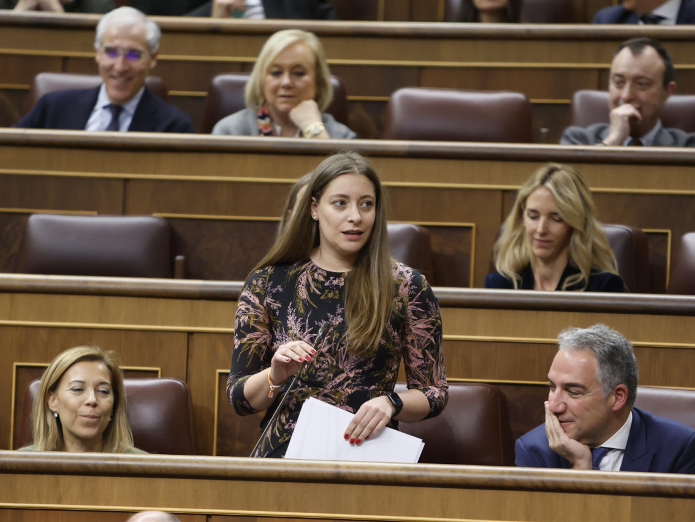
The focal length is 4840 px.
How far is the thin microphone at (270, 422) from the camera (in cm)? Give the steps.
Edges: (328, 322), (250, 454)
Physical size across the view ≈ 33.5 cm
Size in the image = √((328 − 250)² + (454 − 322)²) = 153 px
Depth = focal length × physical size ÷ size in the image = 4840 × 33.5 ÷ 153 = 1059.7 cm
